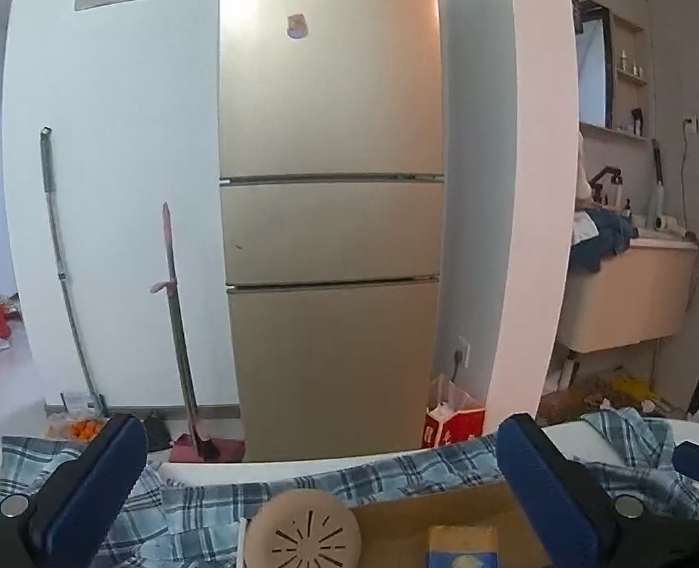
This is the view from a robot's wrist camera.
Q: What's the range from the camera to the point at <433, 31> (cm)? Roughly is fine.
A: 86 cm
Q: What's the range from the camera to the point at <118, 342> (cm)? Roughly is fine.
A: 143 cm
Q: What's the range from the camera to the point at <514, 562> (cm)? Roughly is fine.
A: 25 cm
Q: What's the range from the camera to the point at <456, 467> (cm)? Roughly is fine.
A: 37 cm
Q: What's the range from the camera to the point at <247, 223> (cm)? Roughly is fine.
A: 91 cm
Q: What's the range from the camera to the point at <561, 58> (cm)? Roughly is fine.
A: 100 cm
